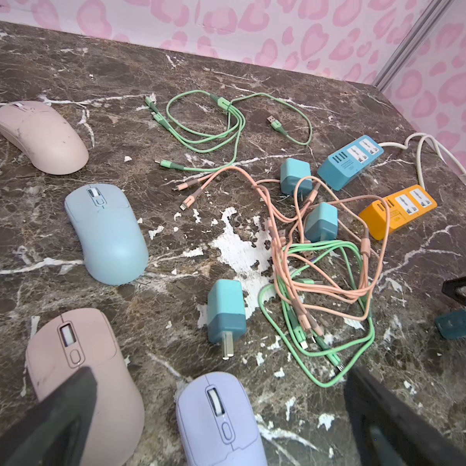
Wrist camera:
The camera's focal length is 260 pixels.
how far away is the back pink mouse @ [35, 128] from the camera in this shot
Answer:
Around 0.278 meters.
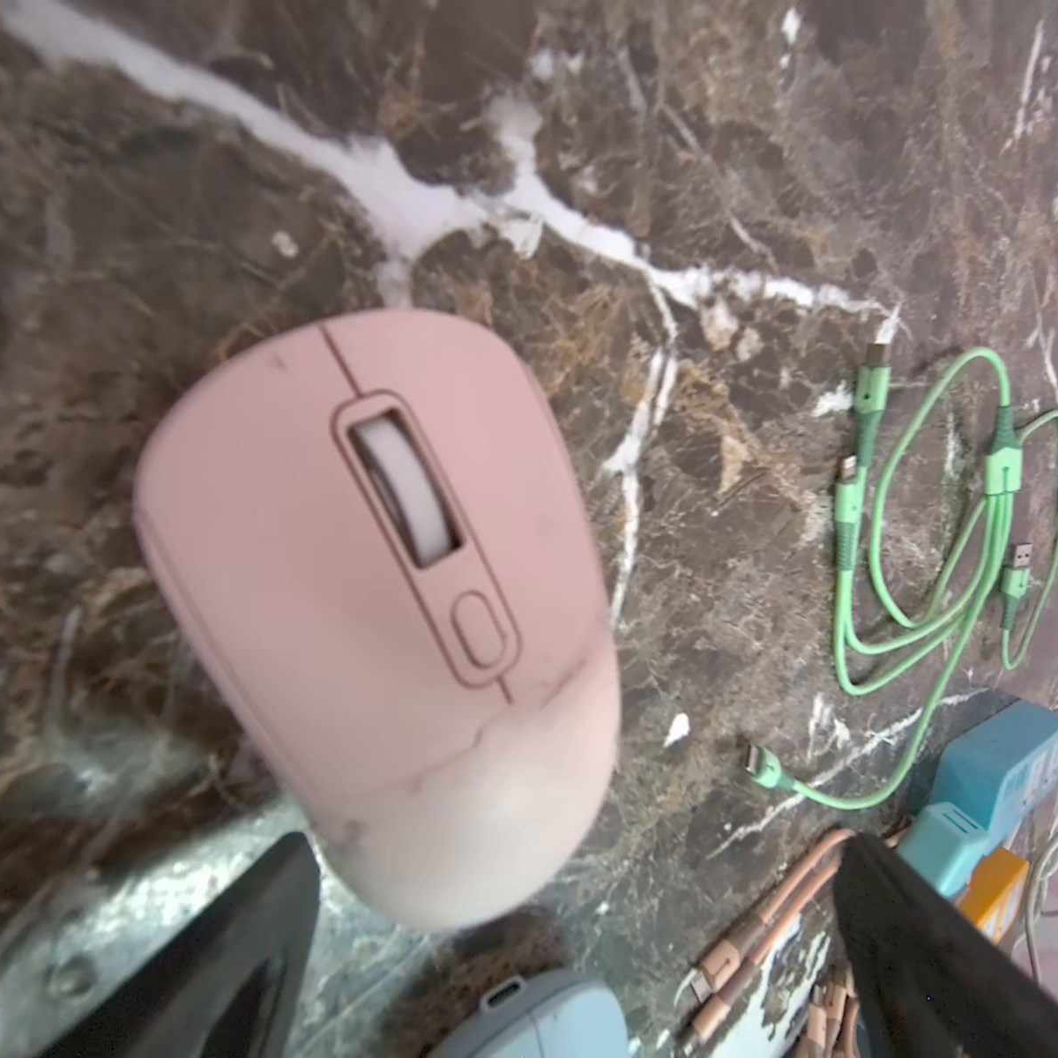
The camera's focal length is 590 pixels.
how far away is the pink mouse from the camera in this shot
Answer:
Around 0.075 meters.
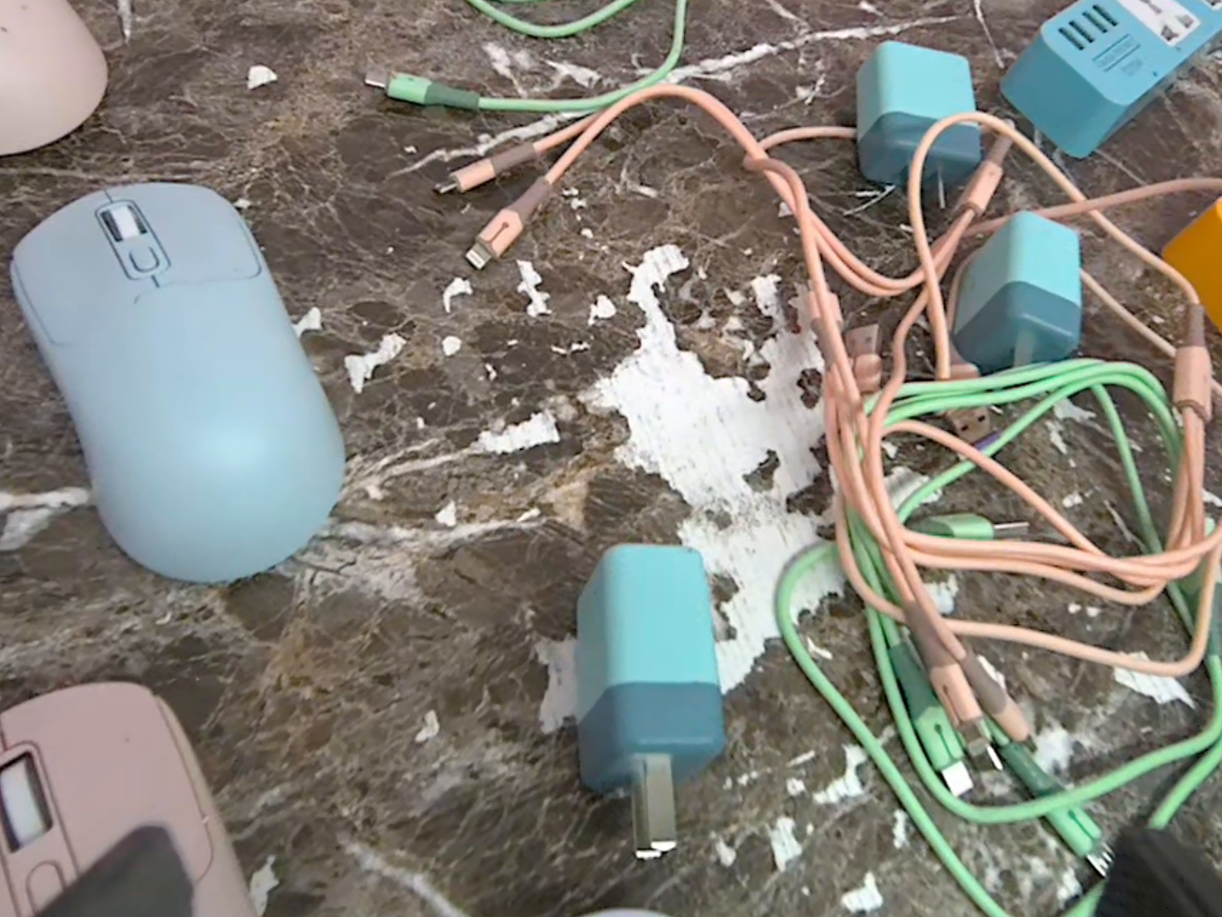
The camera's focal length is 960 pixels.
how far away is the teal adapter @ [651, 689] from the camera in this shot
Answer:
Around 0.214 meters.
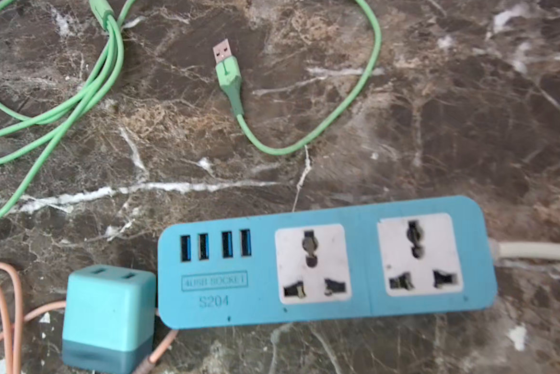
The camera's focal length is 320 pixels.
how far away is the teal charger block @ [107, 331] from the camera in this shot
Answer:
Around 0.163 meters.
